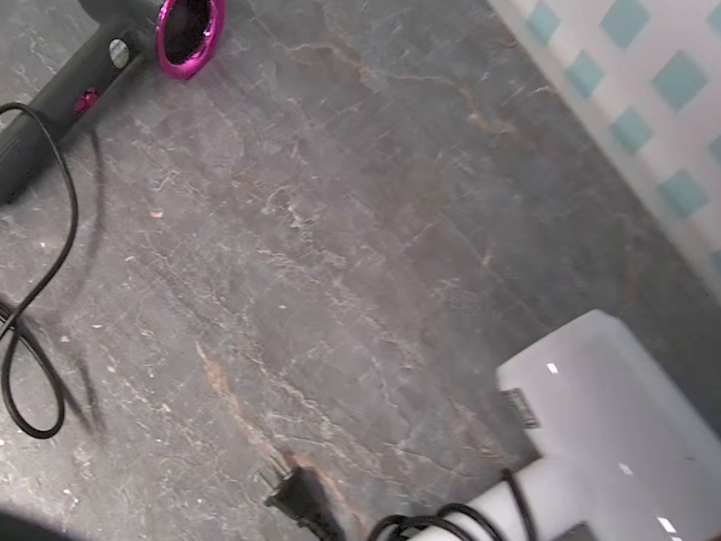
Prompt: How far does the camera sit from the surface at (x=187, y=347)?
A) 46.6 cm
B) 65.3 cm
C) 91.6 cm
D) 33.2 cm
Response: D) 33.2 cm

Prompt: is the surface at (x=543, y=533) further away than 40 cm from cam
A) Yes
B) No
Response: B) No

Prompt: Distance, the surface at (x=201, y=132) to the surface at (x=543, y=533)?
A) 34.5 cm
B) 20.6 cm
Response: A) 34.5 cm

